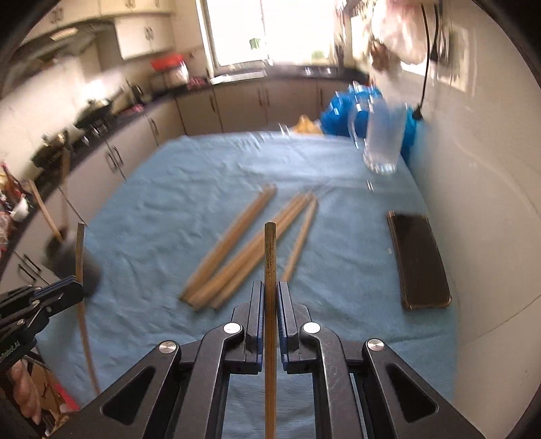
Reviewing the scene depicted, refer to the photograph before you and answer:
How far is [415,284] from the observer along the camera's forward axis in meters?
0.213

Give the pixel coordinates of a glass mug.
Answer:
[384,142]

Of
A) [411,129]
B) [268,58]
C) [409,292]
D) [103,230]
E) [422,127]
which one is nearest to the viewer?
[409,292]

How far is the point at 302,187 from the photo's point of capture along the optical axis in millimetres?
364

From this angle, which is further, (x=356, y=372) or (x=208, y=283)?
(x=208, y=283)

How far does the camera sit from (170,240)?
31.1cm

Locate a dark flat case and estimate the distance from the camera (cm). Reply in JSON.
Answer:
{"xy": [419, 263], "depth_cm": 22.9}

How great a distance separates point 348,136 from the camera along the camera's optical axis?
63.8 centimetres

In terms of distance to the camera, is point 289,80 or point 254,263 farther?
point 289,80

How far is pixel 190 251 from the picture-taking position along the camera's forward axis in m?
0.293

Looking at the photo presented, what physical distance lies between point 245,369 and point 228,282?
0.190m

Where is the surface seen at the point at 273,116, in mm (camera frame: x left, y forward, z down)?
(-48, 1324, -841)

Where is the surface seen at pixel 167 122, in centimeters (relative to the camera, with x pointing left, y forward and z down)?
(76.4, 129.8, -85.3)

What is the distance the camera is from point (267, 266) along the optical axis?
12.7cm

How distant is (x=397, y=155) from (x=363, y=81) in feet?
3.511

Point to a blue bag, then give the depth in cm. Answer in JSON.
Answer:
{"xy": [338, 115], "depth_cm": 61.5}

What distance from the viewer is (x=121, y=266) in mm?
282

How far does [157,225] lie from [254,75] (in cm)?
143.0

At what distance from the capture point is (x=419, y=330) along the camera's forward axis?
0.180 meters

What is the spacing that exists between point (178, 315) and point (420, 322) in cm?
30.1
